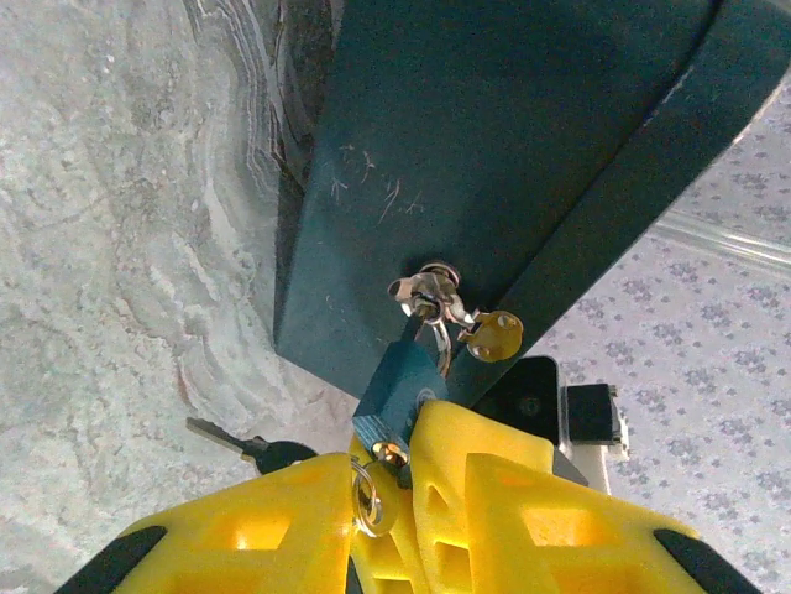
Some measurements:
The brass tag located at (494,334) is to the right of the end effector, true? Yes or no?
yes
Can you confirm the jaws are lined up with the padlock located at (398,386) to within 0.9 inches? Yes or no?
yes
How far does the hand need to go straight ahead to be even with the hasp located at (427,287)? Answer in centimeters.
4
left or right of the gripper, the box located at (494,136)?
right
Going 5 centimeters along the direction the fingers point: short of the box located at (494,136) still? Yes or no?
no
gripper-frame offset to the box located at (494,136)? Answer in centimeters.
2 right / 6 up / 3 forward
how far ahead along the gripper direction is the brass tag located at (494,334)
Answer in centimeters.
4
